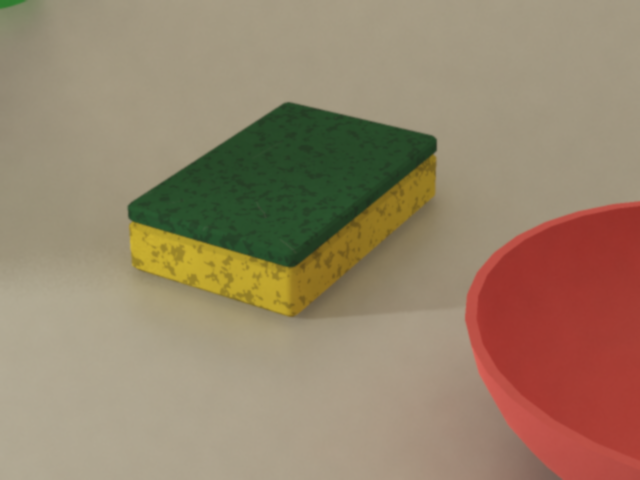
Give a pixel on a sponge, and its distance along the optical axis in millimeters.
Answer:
(283, 206), 473 millimeters

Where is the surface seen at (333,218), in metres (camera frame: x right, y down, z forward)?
(0.004, -0.007, 0.466)

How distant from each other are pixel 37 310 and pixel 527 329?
0.157m

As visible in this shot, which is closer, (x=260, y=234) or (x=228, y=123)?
(x=260, y=234)

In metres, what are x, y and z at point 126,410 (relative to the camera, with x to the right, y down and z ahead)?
(-0.055, 0.049, 0.416)

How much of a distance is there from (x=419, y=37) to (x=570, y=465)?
367 millimetres

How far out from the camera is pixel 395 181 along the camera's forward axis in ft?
1.630

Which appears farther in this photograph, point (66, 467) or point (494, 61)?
point (494, 61)

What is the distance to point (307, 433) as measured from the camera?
0.406m

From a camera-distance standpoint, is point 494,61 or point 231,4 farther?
point 231,4

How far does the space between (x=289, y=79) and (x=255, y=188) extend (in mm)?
156

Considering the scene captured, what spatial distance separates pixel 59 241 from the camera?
0.504 meters

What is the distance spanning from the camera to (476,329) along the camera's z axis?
0.374 m

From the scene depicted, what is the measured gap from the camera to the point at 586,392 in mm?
413

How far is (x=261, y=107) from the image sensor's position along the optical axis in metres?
0.605

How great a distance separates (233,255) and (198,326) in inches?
0.98

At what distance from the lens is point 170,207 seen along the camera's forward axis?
473 mm

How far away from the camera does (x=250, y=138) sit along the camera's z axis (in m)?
0.520
